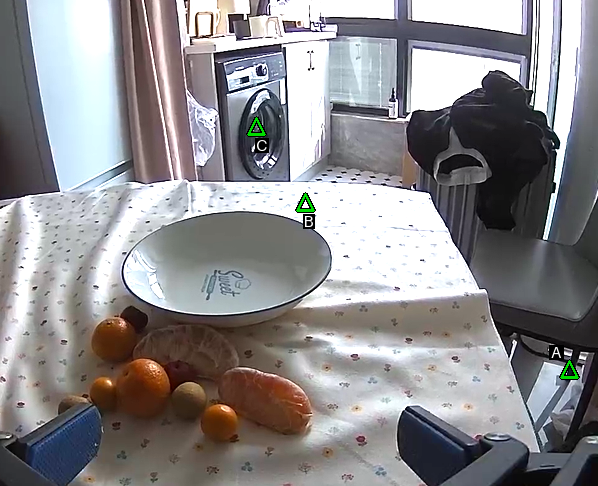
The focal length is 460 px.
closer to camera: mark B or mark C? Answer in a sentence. Mark B is closest.
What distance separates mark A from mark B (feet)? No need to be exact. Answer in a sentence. That's roughly 4 feet.
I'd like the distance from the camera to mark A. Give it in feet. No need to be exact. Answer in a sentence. The camera is 4 feet from mark A.
